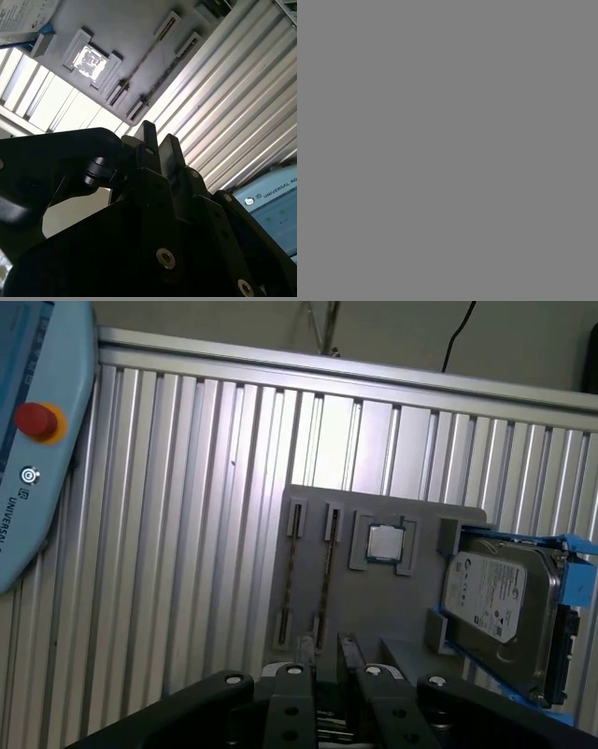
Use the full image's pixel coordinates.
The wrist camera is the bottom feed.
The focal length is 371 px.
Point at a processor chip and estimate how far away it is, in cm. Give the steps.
Position in the image: (383, 542)
Edges: (383, 562), (387, 525)
Span in the image = sqrt((387 - 383)^2 + (562 - 525)^2) = 37 px
Real span ≈ 3.5 cm
Distance = focal length * real span / span in the image = 371 * 3.5 / 37 = 35.1 cm
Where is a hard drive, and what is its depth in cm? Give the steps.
Position in the image: (495, 601)
Edges: (497, 678), (523, 541)
Span in the image = sqrt((523 - 497)^2 + (678 - 541)^2) = 139 px
Real span ≈ 10.2 cm
Distance = focal length * real span / span in the image = 371 * 10.2 / 139 = 27.2 cm
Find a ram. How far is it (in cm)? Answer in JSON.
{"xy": [327, 577], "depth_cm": 36.5}
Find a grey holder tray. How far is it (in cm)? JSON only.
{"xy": [393, 609], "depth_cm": 37.1}
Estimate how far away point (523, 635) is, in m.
0.246
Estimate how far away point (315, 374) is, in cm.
36.5
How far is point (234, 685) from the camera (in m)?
0.098
